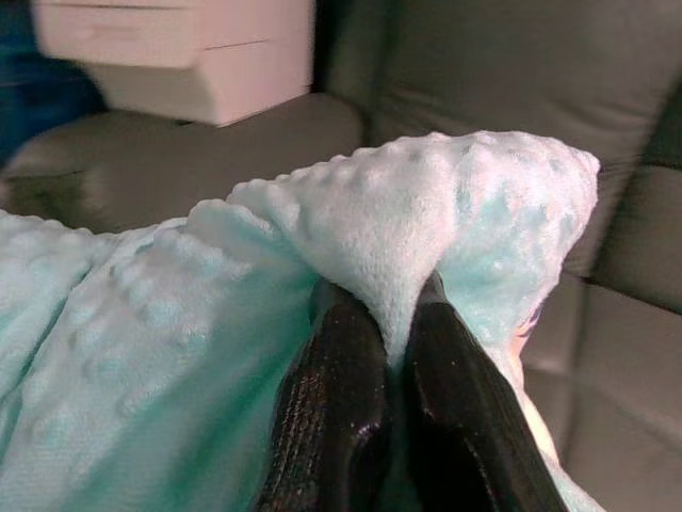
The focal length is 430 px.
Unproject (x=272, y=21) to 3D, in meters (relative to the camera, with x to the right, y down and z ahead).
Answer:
(-0.139, -0.460, 0.880)

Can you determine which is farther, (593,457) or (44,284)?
(593,457)

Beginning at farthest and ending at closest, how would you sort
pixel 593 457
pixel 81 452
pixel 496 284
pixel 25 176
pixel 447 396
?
pixel 25 176 > pixel 593 457 > pixel 496 284 > pixel 81 452 > pixel 447 396

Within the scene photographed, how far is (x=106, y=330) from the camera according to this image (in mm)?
110

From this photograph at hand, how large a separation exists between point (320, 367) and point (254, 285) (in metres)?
0.05

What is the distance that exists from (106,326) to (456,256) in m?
0.09

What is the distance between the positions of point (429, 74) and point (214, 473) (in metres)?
0.90

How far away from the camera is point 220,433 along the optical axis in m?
0.09

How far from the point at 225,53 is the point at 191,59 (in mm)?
81

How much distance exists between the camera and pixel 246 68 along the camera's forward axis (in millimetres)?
852

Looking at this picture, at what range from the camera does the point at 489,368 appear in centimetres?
6.7

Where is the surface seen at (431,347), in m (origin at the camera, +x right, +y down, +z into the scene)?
(0.014, 0.015, 0.068)

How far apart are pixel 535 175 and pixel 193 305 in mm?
95

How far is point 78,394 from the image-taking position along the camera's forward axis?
3.77 inches

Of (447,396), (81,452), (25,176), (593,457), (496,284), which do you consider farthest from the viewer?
(25,176)

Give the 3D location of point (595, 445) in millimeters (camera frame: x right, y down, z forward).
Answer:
(316, 241, 546)

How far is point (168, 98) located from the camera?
849 mm

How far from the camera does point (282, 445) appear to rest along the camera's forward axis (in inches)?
2.29

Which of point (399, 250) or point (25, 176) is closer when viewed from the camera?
point (399, 250)

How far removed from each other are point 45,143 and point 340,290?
97.8cm

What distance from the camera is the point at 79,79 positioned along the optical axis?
93.7cm

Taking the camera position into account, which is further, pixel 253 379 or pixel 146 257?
pixel 146 257

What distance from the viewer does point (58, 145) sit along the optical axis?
2.722 ft
